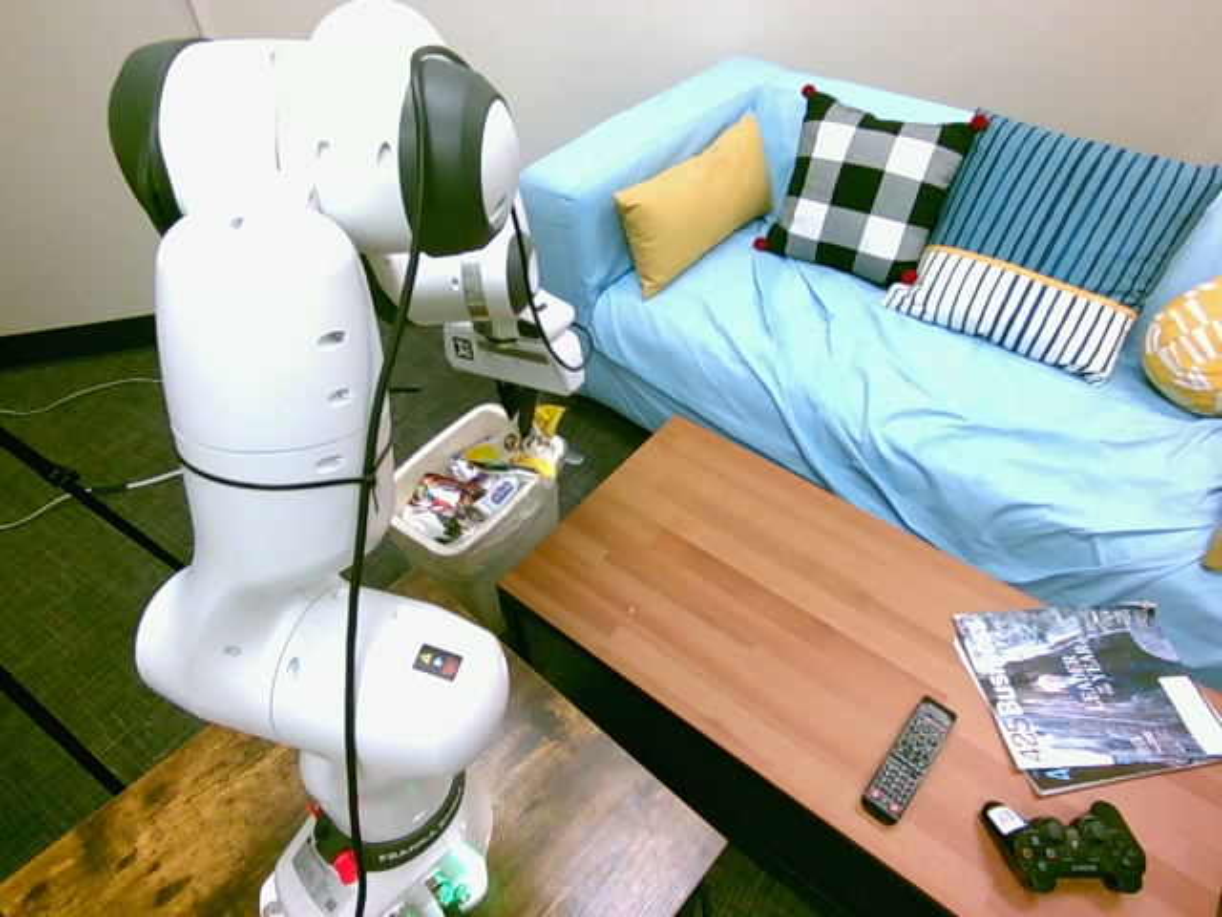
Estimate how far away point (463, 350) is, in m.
1.007
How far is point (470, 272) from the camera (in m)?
0.787
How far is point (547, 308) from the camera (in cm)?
92.3
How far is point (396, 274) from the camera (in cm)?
74.0
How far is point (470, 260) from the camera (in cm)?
78.7
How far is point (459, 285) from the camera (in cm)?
79.1
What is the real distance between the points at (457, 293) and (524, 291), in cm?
7.1
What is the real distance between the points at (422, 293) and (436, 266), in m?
0.032
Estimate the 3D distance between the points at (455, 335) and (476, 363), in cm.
4.7
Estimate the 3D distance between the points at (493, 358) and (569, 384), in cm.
11.7
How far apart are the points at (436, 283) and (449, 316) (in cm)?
4.1
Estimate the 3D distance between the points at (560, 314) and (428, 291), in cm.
18.4
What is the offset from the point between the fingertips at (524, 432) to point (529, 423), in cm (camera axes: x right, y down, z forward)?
1.0, -1.3, -1.5
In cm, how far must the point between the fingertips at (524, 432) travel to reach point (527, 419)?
3.2
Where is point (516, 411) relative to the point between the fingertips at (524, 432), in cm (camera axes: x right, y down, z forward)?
-0.7, -2.8, -2.8
